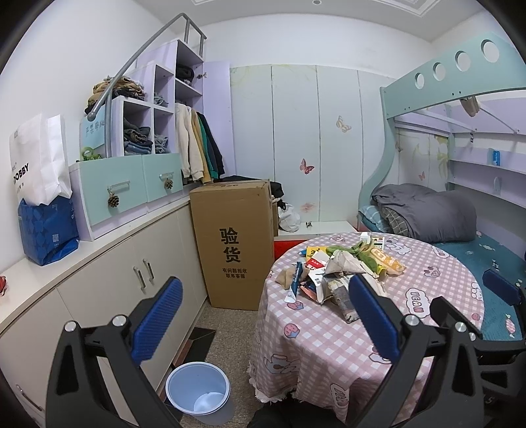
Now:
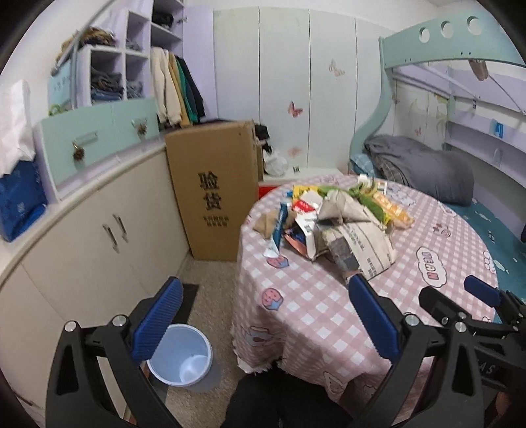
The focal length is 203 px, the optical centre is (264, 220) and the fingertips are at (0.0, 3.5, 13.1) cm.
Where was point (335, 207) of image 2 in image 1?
[337, 264]
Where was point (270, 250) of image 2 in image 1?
[289, 297]
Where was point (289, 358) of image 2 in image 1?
[303, 380]
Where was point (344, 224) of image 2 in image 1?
[344, 276]
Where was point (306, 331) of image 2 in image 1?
[316, 351]
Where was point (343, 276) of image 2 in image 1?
[343, 313]
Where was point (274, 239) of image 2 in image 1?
[292, 289]
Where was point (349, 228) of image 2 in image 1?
[348, 279]
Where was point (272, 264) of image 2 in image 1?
[290, 307]
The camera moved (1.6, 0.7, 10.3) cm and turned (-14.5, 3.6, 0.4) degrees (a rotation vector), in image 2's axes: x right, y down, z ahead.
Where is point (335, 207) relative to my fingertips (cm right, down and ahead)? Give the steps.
Match in image 1: (337, 264)
Lens distortion: too large to triangulate
Depth by eye ~ 25.3 cm
Right of the camera ~ 9.3 cm
Down from the camera ~ -1.7 cm
From the fingertips = (right, down, depth) - fingertips = (9.3, -1.7, 25.3) - (0.0, 3.5, 13.1) = (9.3, -5.2, 12.2) cm
Between the fingers? no
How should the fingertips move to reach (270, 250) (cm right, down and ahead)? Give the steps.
Match in image 1: (289, 297)
Lens distortion: small
Without the rotation = (289, 297) rotated by (14.5, -3.6, -0.4) degrees = (275, 242)
Shift in y = 242 - 250 = -8 px, too small to triangulate
Depth by eye ~ 30.3 cm
Right of the camera ~ 0.8 cm
Down from the camera ~ 4.6 cm
From the fingertips = (right, down, depth) - fingertips = (0.8, 4.6, 30.3) - (0.0, 3.5, 13.1) = (0.8, 1.1, 17.2) cm
Between the fingers? no
